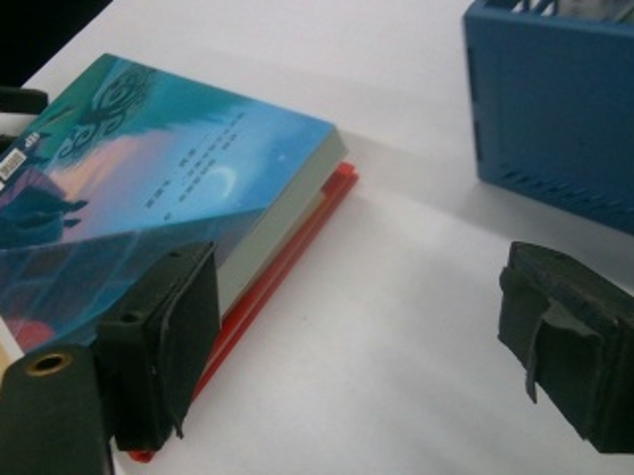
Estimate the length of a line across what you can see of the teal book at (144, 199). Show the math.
Actual span ≈ 16.6 cm
Edges: (16, 337), (241, 96)
Apparent span = sqrt((241 - 16)^2 + (337 - 96)^2) = 330 px
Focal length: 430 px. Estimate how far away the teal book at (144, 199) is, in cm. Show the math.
Depth = focal length * actual span / apparent span = 430 * 16.6 / 330 = 21.6 cm
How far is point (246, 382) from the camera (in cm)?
19.8
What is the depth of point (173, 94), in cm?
26.0
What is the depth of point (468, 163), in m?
0.215
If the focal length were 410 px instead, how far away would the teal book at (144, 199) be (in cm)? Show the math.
Depth = focal length * actual span / apparent span = 410 * 16.6 / 330 = 20.6 cm
